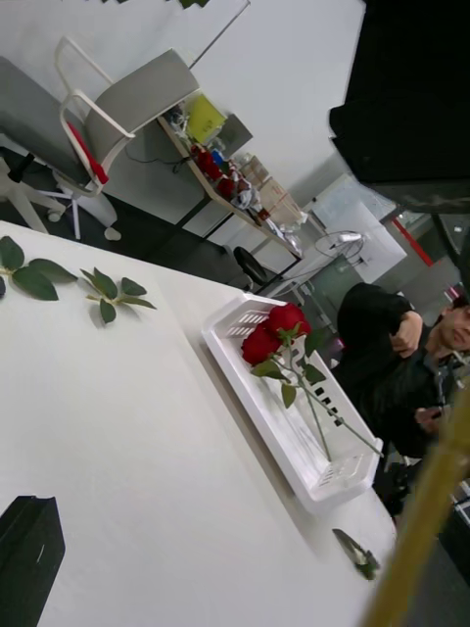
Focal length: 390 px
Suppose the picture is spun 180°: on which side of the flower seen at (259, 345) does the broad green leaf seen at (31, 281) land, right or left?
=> Right.
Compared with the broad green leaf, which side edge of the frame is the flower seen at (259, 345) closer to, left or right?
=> Right.
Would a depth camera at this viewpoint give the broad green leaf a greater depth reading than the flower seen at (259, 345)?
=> No.
